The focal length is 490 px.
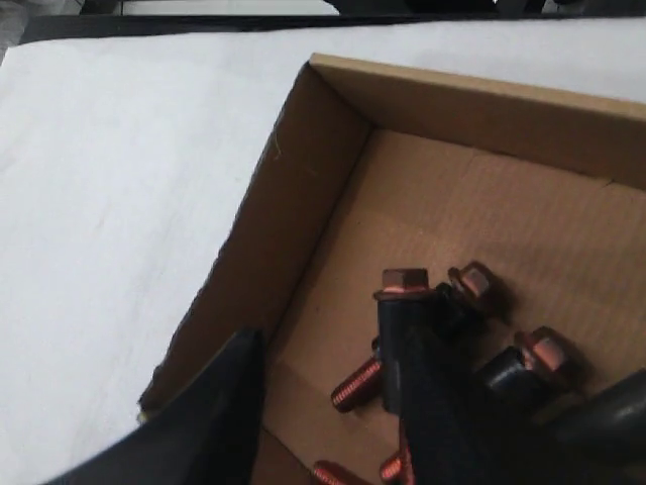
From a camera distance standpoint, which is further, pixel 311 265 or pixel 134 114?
pixel 134 114

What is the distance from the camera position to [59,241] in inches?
13.76

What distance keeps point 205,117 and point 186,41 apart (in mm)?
72

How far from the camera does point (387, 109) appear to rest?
0.177m

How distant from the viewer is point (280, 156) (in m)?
0.175

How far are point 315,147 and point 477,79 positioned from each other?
71 millimetres

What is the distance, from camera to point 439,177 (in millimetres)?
185

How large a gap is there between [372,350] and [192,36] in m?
0.245

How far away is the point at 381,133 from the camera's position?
0.678ft

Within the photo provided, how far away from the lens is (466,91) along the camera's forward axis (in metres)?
0.132

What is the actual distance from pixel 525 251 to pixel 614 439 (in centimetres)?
5.9

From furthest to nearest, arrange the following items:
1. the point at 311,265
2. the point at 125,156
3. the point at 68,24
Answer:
1. the point at 68,24
2. the point at 125,156
3. the point at 311,265

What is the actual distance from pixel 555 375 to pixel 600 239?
4.3 cm

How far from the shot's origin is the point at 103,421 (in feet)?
0.866

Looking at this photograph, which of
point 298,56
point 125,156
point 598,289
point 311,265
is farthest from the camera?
point 125,156

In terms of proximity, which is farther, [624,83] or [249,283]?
[249,283]

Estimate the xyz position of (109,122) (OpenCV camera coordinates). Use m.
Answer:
(-0.156, -0.071, 0.356)

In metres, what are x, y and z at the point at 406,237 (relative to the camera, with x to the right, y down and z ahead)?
(0.029, 0.006, 0.186)

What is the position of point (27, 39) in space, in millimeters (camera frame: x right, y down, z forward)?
(-311, -188, 517)

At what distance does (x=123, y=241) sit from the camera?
301mm

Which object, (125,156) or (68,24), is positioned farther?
(68,24)

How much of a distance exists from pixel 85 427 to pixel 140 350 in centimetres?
5.6

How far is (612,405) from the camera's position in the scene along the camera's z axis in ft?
0.398
